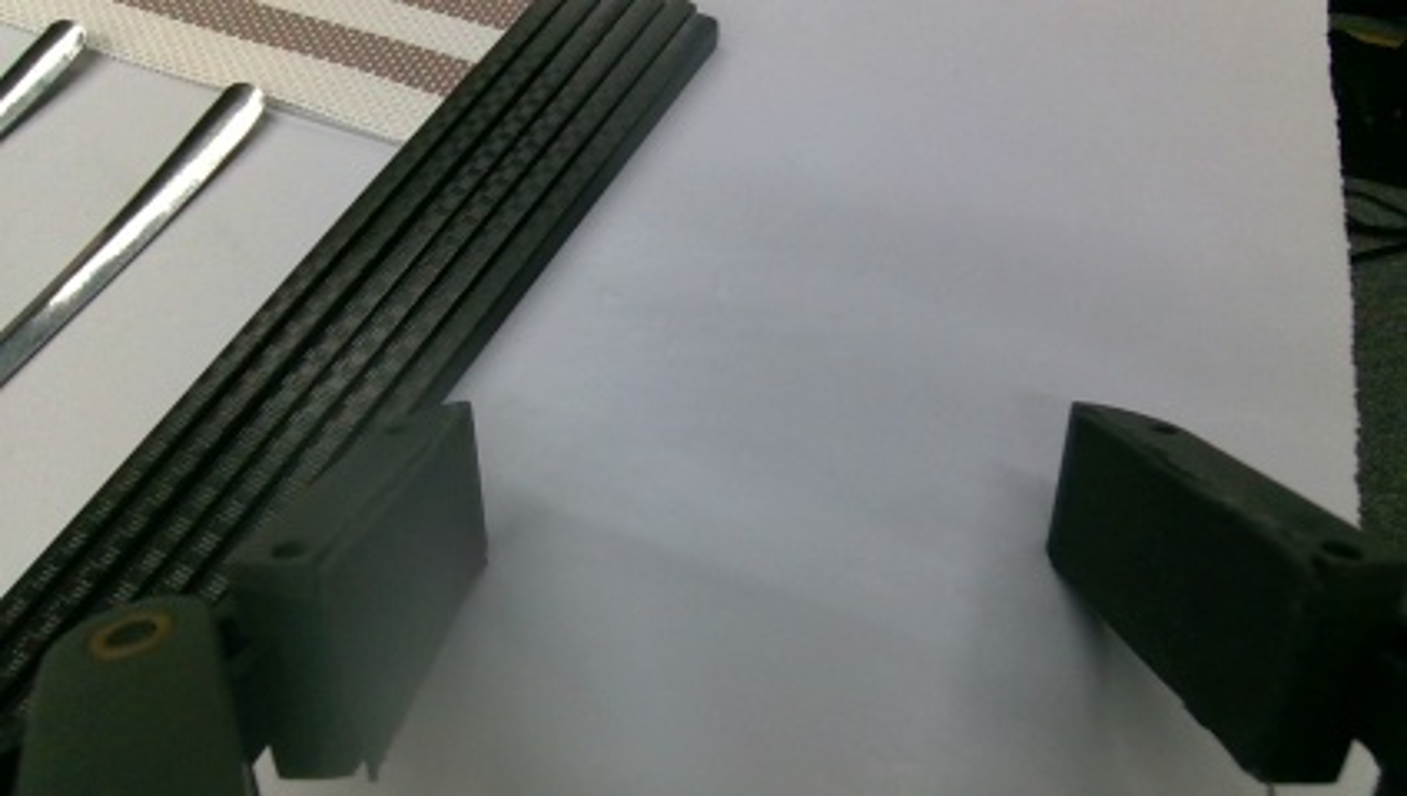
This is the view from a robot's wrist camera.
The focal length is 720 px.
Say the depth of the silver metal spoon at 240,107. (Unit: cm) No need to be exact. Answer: 14 cm
